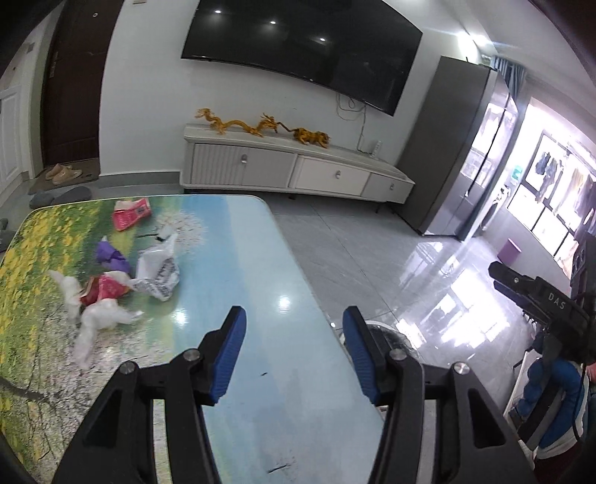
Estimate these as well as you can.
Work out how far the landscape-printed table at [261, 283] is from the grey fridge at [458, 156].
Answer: Best guess: 192.2 cm.
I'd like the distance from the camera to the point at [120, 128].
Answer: About 92.2 cm.
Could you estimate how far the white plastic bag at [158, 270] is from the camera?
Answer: Approximately 24.9 cm.
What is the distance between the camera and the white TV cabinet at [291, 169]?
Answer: Depth: 130.0 cm.
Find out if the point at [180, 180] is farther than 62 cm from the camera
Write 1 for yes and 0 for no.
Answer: 1
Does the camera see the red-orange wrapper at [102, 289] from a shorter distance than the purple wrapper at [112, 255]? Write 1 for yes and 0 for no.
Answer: 1
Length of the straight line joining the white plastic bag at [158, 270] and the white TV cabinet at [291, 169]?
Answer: Roughly 117.6 cm in a straight line.
